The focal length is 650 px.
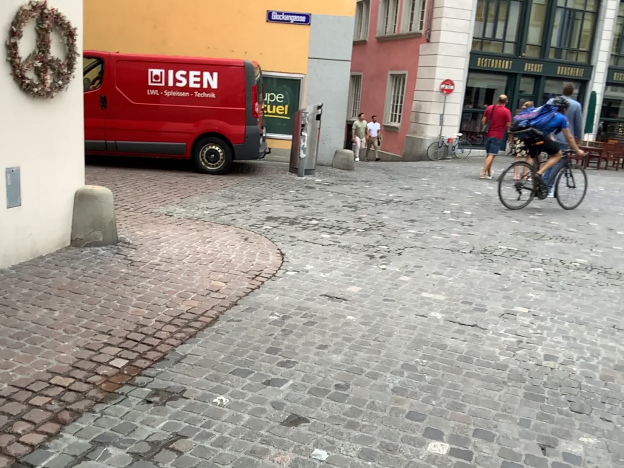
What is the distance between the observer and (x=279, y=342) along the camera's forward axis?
12.5 ft

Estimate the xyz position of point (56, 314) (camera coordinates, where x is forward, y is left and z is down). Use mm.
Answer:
(3958, 1581, 499)

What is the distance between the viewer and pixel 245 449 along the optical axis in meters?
2.66

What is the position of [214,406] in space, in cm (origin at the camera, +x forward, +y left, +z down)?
(301, 45, 81)

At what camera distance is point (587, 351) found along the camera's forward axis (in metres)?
3.94

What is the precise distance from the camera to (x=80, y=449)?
2592 millimetres

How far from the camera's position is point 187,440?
2708 millimetres

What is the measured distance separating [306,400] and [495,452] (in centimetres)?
89

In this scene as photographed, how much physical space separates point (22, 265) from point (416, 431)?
11.0ft

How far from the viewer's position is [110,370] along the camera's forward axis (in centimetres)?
330

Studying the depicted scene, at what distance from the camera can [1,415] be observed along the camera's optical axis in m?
2.81

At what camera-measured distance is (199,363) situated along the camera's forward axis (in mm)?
3481

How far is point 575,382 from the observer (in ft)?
11.5

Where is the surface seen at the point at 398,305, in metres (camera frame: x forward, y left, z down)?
(4.58, -0.61, 0.50)

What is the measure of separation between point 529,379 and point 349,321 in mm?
1197
